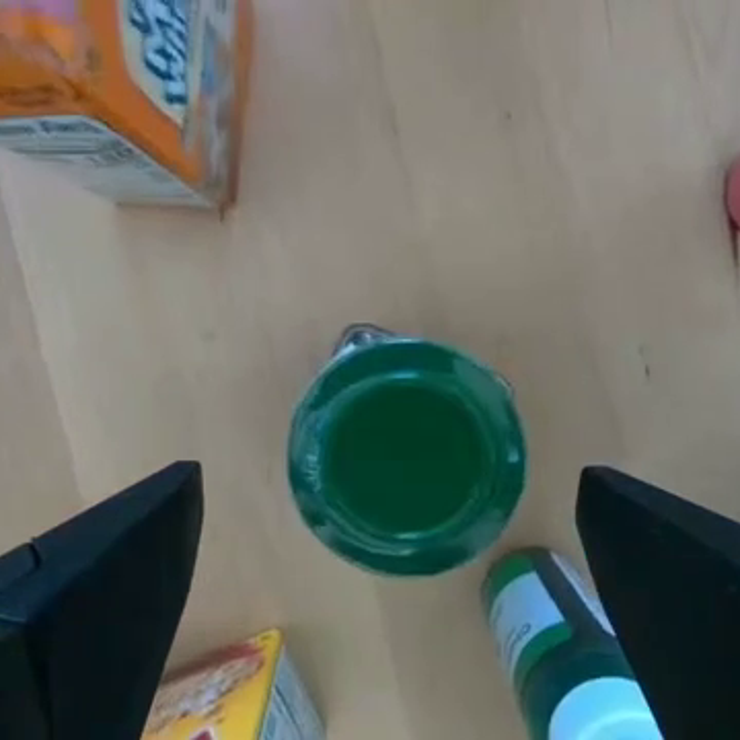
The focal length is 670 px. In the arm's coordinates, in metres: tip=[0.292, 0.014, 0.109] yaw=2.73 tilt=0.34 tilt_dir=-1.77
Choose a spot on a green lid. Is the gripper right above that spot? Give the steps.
Green lid: pixel (405, 457)
Spot straight below the gripper: (387, 480)
Offset right in the image ≈ 0.004 m
Offset up in the image ≈ 0.004 m
Image right, in the arm's axes = (cos(yaw), sin(yaw)) = (cos(2.73), sin(2.73)) = (-0.916, 0.400)
Image up, in the arm's axes = (-sin(yaw), cos(yaw)) = (-0.400, -0.916)
Move = offset right * image right + offset up * image up = 0.004 * (-0.916, 0.400) + 0.004 * (-0.400, -0.916) = (-0.005, -0.002) m
Target = tip + move = (0.292, 0.014) + (-0.005, -0.002) = (0.287, 0.012) m
Distance to move = sqrt((-0.005)^2 + (-0.002)^2) = 0.005 m
Lined up (within 0.02 m)? 0.005 < 0.02, so yes
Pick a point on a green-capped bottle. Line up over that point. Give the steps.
Green-capped bottle: pixel (556, 648)
Spot straight below the gripper: (387, 480)
Offset right in the image ≈ 0.041 m
Offset up in the image ≈ -0.049 m
Image right, in the arm's axes = (cos(yaw), sin(yaw)) = (cos(2.73), sin(2.73)) = (-0.916, 0.400)
Image up, in the arm's axes = (-sin(yaw), cos(yaw)) = (-0.400, -0.916)
Move = offset right * image right + offset up * image up = 0.041 * (-0.916, 0.400) + (-0.049) * (-0.400, -0.916) = (-0.018, 0.061) m
Target = tip + move = (0.292, 0.014) + (-0.018, 0.061) = (0.274, 0.075) m
Distance to move = sqrt((-0.018)^2 + 0.061^2) = 0.064 m
Lined up to begin with (within 0.02 m)? 0.064 >= 0.02, so no
